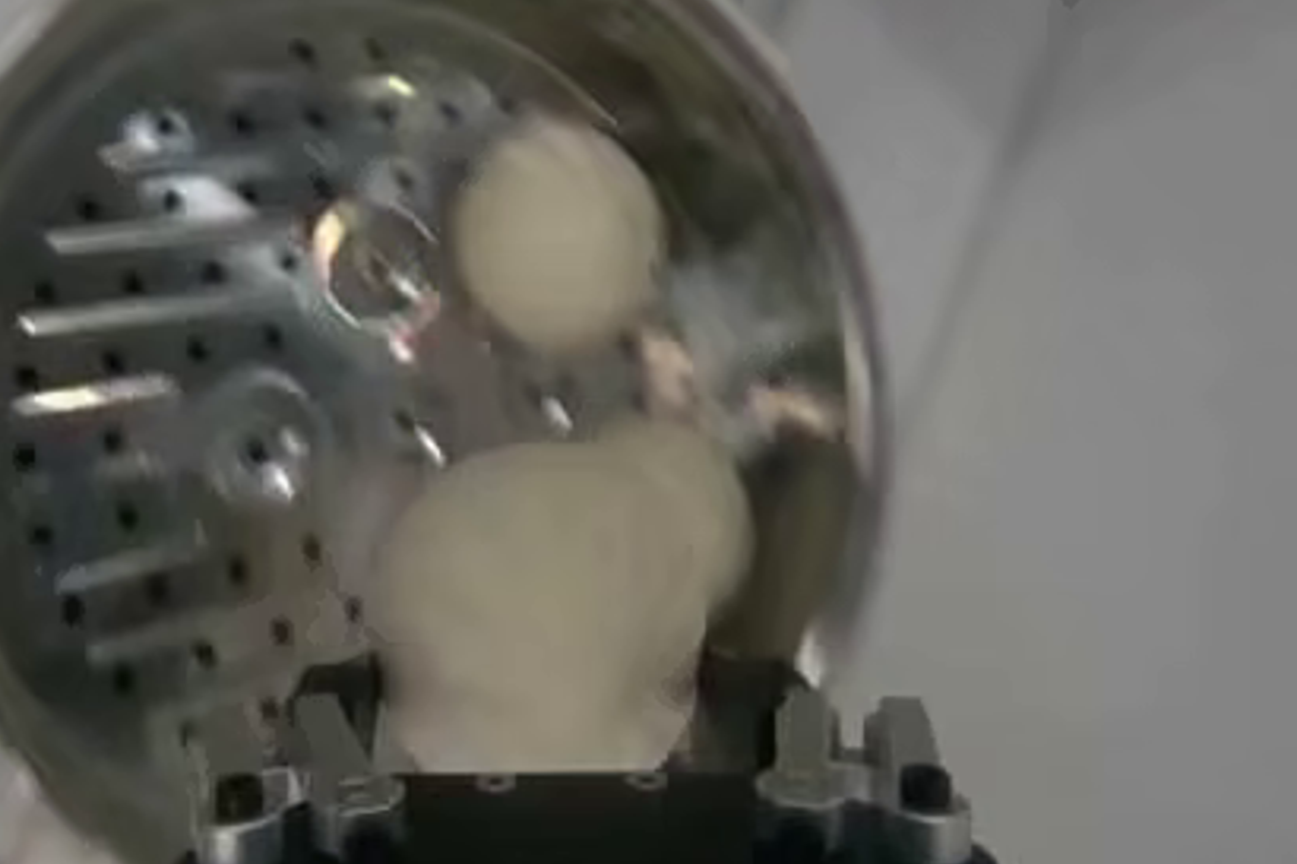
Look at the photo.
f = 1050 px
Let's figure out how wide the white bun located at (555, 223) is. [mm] 77 mm
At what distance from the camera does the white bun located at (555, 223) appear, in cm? 33.5 cm
